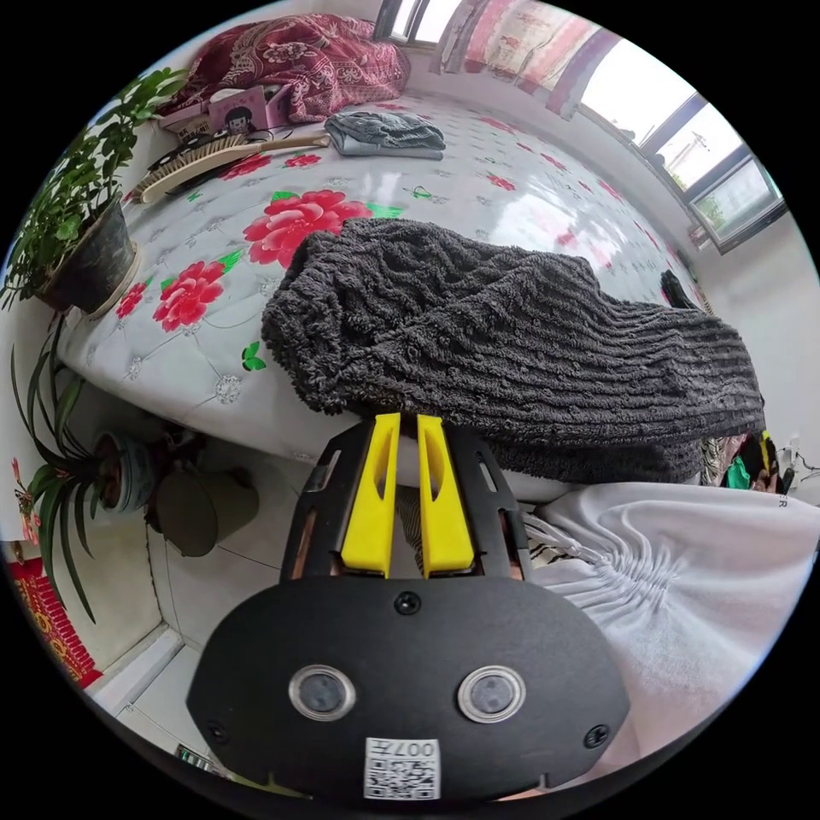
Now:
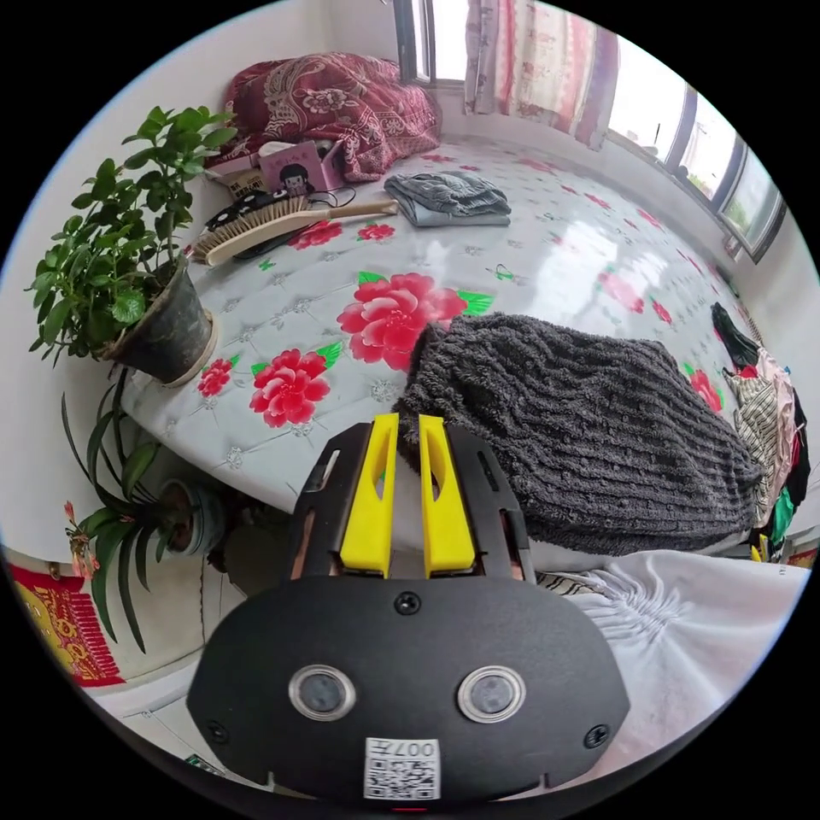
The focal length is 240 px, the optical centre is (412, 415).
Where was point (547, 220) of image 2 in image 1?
[487, 162]
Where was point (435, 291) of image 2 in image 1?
[343, 203]
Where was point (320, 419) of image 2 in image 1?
[209, 318]
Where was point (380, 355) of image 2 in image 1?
[275, 257]
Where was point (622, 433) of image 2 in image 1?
[532, 336]
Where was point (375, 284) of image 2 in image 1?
[286, 200]
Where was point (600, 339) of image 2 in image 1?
[510, 249]
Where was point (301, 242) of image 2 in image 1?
[230, 174]
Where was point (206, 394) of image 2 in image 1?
[121, 316]
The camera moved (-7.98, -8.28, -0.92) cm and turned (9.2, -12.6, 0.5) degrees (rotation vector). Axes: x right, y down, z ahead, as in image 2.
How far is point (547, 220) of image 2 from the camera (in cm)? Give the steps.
Same point in image 1: (487, 162)
Lens distortion: too large to triangulate
Depth by eye: about 47.2 cm
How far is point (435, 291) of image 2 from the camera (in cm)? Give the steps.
Same point in image 1: (343, 203)
Lens distortion: too large to triangulate
Depth by eye: about 36.2 cm
